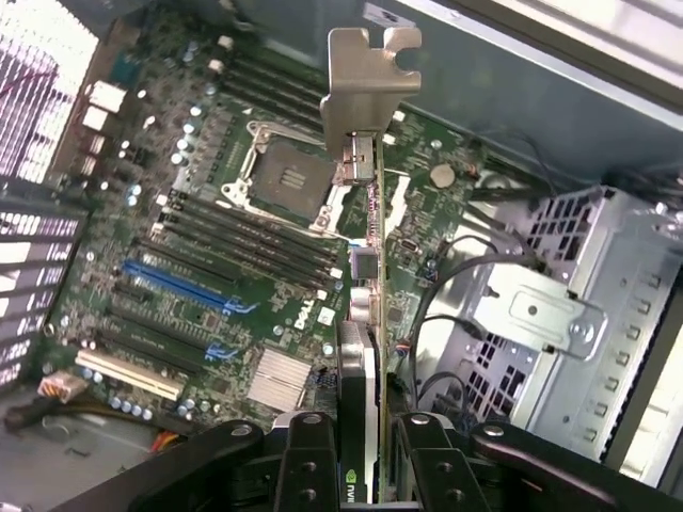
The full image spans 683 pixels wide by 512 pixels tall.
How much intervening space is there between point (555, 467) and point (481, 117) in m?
0.277

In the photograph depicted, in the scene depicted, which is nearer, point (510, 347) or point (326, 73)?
point (510, 347)

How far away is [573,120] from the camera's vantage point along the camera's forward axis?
253mm

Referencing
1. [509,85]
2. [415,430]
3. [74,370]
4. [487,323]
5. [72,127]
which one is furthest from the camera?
[74,370]

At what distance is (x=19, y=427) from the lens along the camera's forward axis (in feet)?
0.929

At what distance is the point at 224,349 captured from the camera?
1.144 ft

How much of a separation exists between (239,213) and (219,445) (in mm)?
269

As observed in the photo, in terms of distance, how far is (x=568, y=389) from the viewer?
0.283 m

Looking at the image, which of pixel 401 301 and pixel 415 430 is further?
pixel 401 301

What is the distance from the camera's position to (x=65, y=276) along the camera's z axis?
13.46 inches

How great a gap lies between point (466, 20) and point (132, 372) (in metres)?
0.334

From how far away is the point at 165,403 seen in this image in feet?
1.129

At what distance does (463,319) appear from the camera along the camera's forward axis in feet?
1.215

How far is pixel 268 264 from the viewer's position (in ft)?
1.138

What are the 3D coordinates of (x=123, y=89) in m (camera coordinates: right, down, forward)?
(-0.170, -0.135, 0.326)

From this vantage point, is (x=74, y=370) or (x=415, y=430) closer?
(x=415, y=430)

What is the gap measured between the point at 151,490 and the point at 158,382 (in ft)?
0.943

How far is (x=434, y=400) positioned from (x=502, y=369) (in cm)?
5.8

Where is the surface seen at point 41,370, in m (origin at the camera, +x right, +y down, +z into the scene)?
(-0.248, 0.091, 0.343)

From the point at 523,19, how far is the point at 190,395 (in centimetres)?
34.6

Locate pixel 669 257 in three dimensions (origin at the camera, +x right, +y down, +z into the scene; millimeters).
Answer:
(223, -2, 281)

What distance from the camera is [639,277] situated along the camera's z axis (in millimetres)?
281

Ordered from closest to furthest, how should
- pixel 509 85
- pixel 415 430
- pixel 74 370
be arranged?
pixel 415 430 → pixel 509 85 → pixel 74 370
